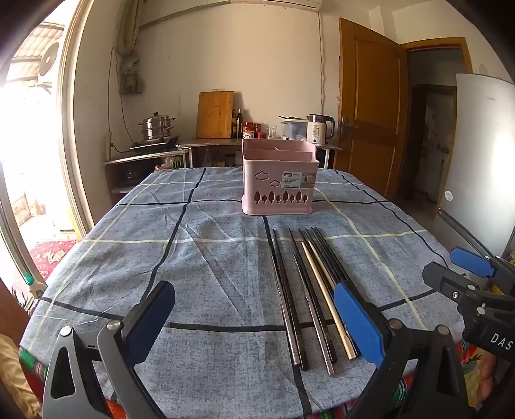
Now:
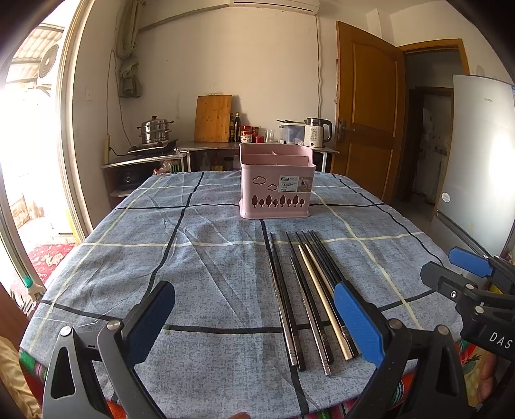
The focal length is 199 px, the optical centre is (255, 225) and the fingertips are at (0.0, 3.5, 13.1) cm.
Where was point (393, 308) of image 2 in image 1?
[396, 307]
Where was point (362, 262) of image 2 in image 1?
[366, 260]
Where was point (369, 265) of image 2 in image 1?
[372, 263]
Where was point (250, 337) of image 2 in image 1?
[252, 336]
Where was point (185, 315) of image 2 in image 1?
[187, 313]
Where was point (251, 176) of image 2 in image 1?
[254, 172]
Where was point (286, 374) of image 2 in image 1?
[289, 373]
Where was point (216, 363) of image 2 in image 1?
[217, 362]
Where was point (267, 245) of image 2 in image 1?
[269, 242]
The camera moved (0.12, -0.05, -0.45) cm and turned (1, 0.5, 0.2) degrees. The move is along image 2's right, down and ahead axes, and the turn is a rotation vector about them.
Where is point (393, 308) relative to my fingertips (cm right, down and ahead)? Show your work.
Match in image 1: (396, 307)
Lens distortion: too large to triangulate
Depth ≈ 19.2 cm
Right of the camera ≈ 17.8 cm
Down from the camera ≈ 10.7 cm
Offset = (right, down, depth) − fingertips = (17.8, 10.7, 19.2) − (0.0, 3.5, 13.1) = (17.8, 7.2, 6.1) cm
Would the fingertips close on that exact spot? no
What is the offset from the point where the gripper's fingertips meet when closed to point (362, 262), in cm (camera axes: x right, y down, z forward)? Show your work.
Match in image 1: (366, 260)
Lens distortion: too large to triangulate
Depth ≈ 27.6 cm
Right of the camera ≈ 16.9 cm
Down from the camera ≈ 5.8 cm
Offset = (right, down, depth) − fingertips = (16.9, 5.8, 27.6) − (0.0, 3.5, 13.1) = (16.9, 2.3, 14.5) cm
Would the fingertips close on that exact spot? no
